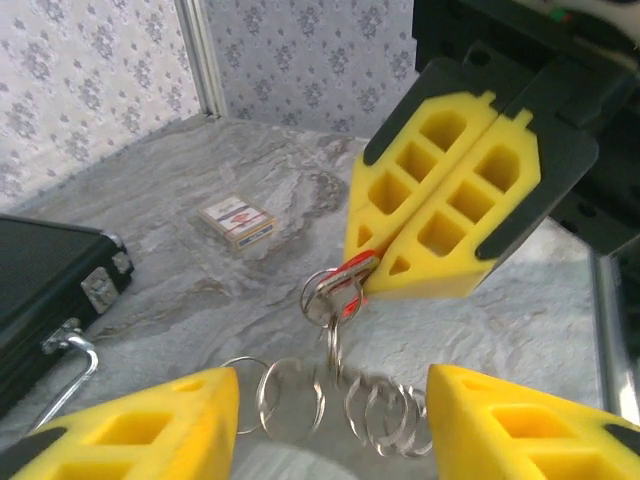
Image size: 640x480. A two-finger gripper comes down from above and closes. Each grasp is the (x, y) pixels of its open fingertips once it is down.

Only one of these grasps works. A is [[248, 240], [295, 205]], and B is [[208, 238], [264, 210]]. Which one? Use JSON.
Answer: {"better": "B", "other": "finger_hits_object"}

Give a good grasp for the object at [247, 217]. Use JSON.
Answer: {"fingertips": [[222, 255], [278, 216]]}

